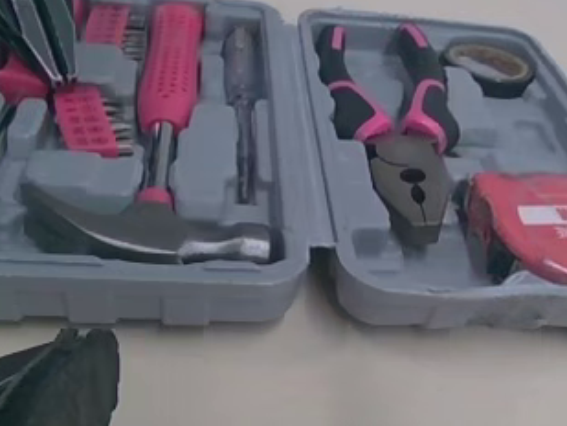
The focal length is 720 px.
- How far is the bit holder at column 83, row 116 from the case at column 101, row 291? Reply in plain English.
- A straight line from the bit holder at column 83, row 116 to the case at column 101, row 291 would be 9.0 cm long.
- farther from camera: the case at column 101, row 291 or the bit holder at column 83, row 116? Reply in plain English.
- Between the case at column 101, row 291 and the bit holder at column 83, row 116, the object deeper in the scene is the bit holder.
- distance from the point at column 252, row 224 to the point at column 474, row 109? Reply in plain English.
- The distance of the point at column 252, row 224 from the point at column 474, row 109 is about 12.7 cm.
- Which of these is closer to the viewer: the point at column 474, row 109 or the point at column 252, row 224? Reply in plain English.
- Between the point at column 474, row 109 and the point at column 252, row 224, the one that comes first in depth is the point at column 252, row 224.
